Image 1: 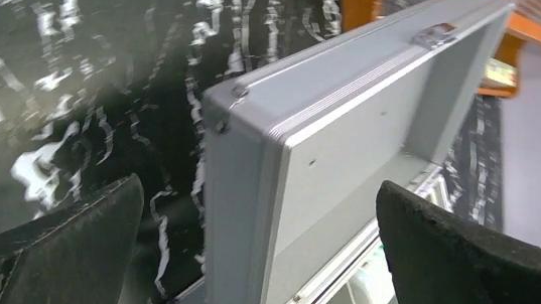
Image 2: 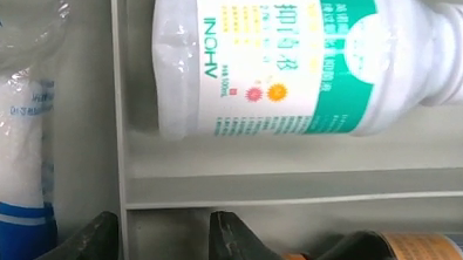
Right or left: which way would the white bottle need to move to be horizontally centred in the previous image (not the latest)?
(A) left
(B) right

(A) left

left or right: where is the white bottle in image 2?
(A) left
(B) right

(B) right

